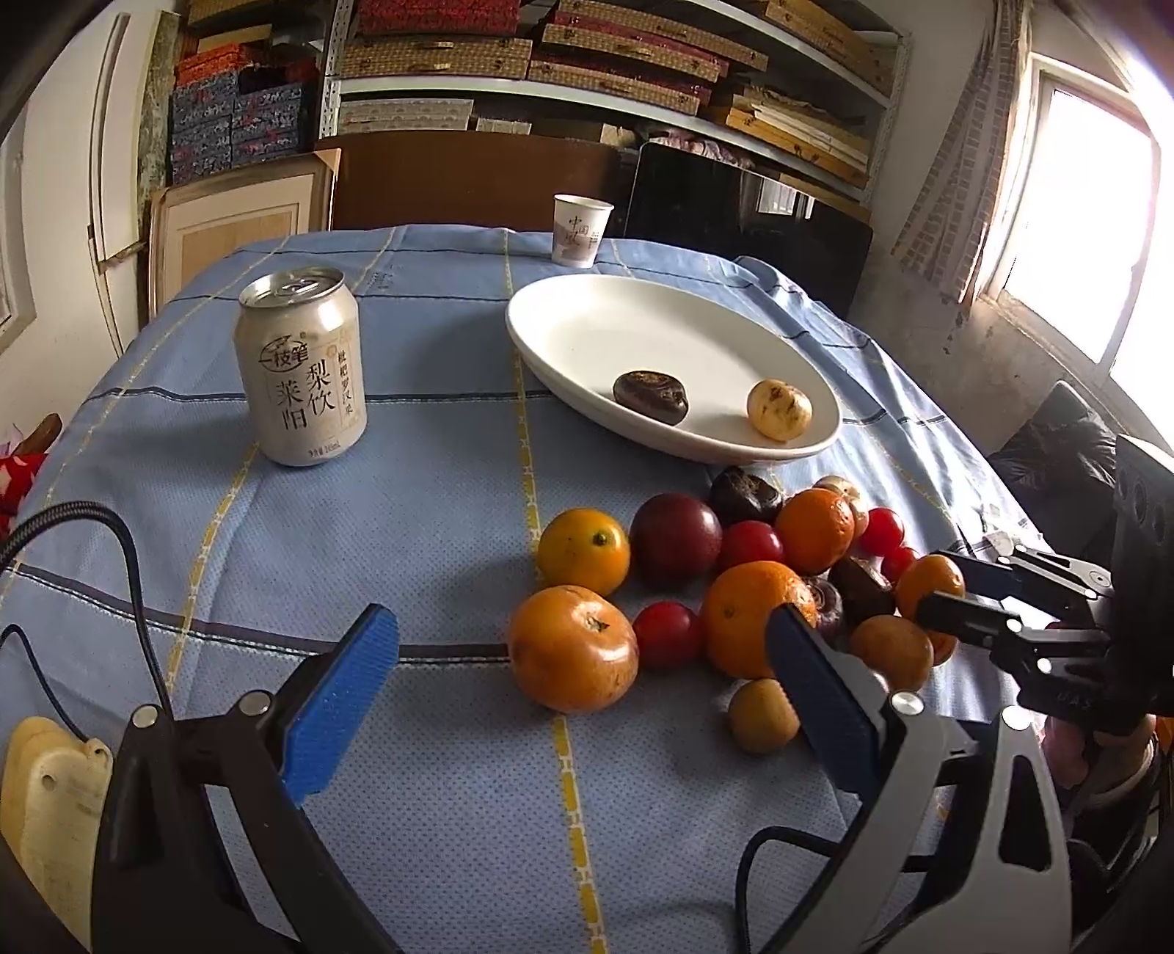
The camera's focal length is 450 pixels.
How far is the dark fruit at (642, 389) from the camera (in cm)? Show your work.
Real size ≈ 4.5 cm
Endpoints: (616, 379), (687, 407)
Apparent size = sqrt((687 - 616)^2 + (407 - 379)^2) = 76 px
Distance = focal length * real size / apparent size = 450 * 4.5 / 76 = 26.6 cm
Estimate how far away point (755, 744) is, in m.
0.134
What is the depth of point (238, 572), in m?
0.152
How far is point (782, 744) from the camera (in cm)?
13.2
